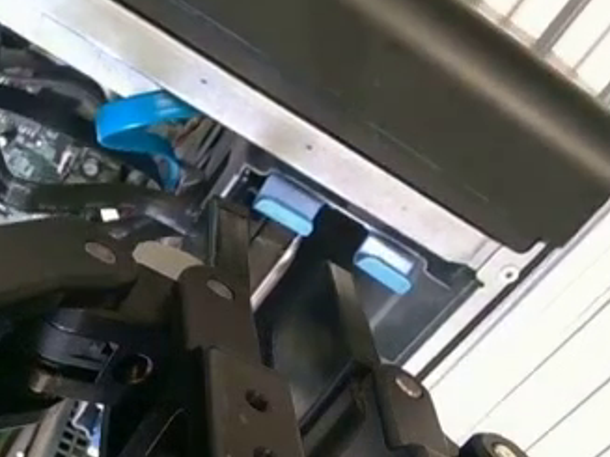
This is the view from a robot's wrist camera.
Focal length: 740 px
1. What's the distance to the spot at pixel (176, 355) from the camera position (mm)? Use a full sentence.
The camera is separated from the spot at pixel (176, 355) by 101 millimetres.
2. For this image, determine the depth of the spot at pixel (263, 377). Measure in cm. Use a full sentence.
The spot at pixel (263, 377) sits 9.7 centimetres from the camera.
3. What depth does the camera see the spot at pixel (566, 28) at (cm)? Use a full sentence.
From the viewpoint of this photo, the spot at pixel (566, 28) is 32.9 centimetres away.
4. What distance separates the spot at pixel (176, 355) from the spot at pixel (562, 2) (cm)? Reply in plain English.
Straight-line distance, the spot at pixel (176, 355) to the spot at pixel (562, 2): 27.8 centimetres.
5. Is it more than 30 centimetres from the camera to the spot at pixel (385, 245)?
No.
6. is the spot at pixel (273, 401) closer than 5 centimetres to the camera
No.
